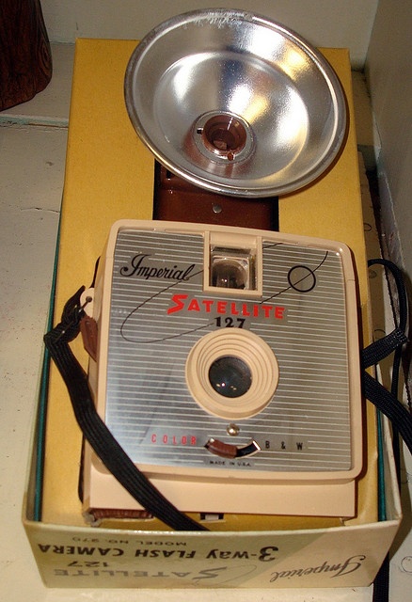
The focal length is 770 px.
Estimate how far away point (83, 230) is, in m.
0.282
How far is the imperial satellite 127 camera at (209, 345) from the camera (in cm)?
26.4
